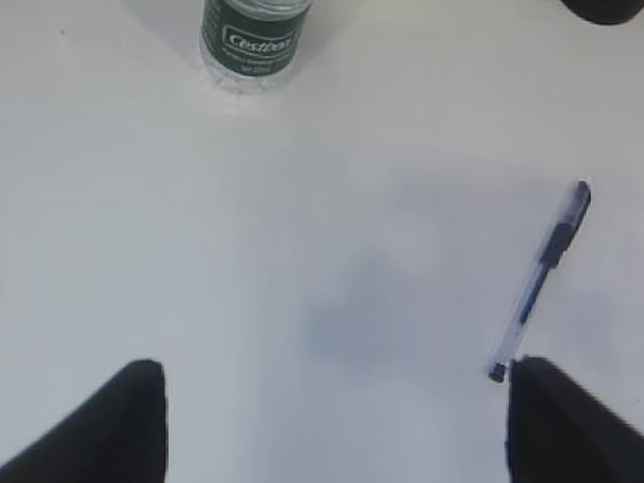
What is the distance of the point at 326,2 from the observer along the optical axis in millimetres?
474

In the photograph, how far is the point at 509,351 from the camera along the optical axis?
0.42 metres

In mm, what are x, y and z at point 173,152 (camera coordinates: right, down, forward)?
(-87, -52, 414)

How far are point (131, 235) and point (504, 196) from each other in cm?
23.3

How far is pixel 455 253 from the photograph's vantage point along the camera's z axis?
434 mm

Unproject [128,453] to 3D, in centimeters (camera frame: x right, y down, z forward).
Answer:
(-2.7, 3.0, 10.0)

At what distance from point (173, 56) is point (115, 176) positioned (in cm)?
8.7

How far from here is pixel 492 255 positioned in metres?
0.44

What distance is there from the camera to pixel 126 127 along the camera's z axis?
1.354ft

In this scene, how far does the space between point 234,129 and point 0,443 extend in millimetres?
209

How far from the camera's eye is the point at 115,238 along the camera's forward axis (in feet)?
1.28

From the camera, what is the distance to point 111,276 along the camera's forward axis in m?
0.38

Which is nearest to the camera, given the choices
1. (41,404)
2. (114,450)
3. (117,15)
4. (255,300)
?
(114,450)

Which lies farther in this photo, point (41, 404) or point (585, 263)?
point (585, 263)

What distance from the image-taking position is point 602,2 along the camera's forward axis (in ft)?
1.66

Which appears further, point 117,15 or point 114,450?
point 117,15

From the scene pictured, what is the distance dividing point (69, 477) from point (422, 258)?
1.170 feet

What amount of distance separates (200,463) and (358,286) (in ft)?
0.42

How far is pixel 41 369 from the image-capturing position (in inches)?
14.20

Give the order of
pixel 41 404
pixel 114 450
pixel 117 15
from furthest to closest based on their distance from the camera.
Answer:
pixel 117 15 > pixel 41 404 > pixel 114 450

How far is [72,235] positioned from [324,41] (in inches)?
8.00

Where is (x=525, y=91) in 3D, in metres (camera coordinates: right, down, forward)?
(0.140, -0.103, 0.487)

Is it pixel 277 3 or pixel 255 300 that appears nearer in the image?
pixel 277 3
